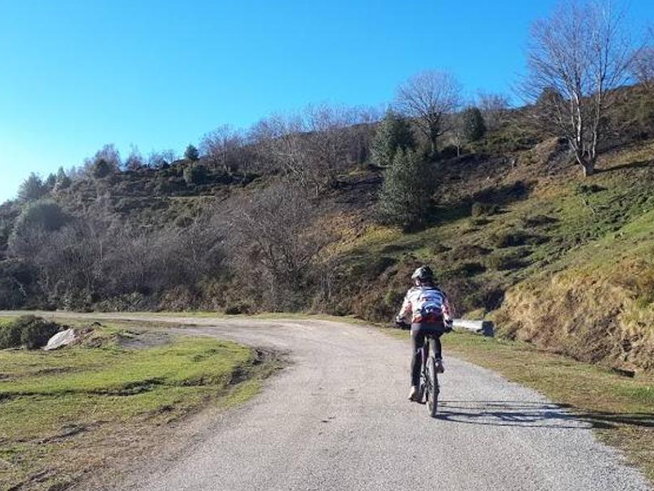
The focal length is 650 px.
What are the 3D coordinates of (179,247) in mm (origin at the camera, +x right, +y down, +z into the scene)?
(-12620, 146, 54963)

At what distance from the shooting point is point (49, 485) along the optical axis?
5669 mm

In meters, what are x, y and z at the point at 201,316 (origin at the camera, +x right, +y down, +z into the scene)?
(-7.51, 4.24, 38.39)

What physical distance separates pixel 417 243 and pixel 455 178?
15.5 m

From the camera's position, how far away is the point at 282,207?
43490mm

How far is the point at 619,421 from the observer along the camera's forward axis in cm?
831

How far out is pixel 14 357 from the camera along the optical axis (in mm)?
17329

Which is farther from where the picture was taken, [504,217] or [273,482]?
[504,217]

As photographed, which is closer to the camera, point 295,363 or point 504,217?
point 295,363

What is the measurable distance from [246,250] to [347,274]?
7166 millimetres

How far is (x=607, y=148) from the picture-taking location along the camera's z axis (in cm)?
5436

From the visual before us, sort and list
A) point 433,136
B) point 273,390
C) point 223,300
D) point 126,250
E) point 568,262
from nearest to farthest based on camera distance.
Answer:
point 273,390
point 568,262
point 223,300
point 126,250
point 433,136

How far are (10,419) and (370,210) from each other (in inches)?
2092

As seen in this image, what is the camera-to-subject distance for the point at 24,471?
609 centimetres

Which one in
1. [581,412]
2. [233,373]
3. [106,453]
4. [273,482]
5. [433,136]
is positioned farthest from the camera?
[433,136]

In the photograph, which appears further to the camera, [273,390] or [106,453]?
[273,390]

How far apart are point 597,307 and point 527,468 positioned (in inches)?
698

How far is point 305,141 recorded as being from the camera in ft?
246

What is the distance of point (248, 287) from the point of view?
4623 cm

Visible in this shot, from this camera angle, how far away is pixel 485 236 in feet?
144

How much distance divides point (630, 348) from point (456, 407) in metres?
11.6

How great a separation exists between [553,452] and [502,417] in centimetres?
180

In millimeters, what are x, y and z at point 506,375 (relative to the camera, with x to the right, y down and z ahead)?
(3430, 2505, 12806)
